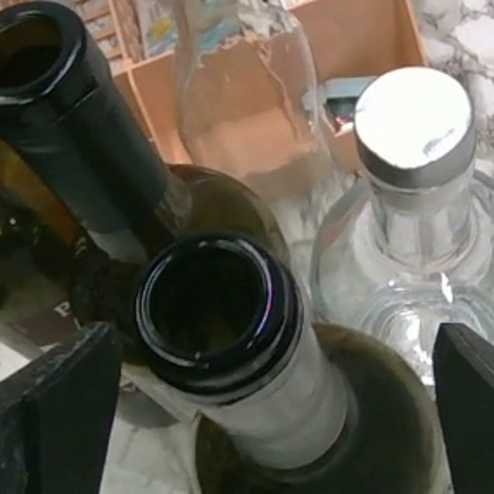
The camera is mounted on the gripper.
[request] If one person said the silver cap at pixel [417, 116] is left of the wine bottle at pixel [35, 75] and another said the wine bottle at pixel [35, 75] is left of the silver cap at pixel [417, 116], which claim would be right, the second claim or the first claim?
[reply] The second claim.
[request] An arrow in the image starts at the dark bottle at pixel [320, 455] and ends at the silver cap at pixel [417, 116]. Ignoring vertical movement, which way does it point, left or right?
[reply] Right.
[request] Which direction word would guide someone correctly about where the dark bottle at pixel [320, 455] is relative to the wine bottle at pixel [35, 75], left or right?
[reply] Right.
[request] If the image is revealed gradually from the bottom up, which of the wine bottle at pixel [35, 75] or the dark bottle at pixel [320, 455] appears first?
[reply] The dark bottle.
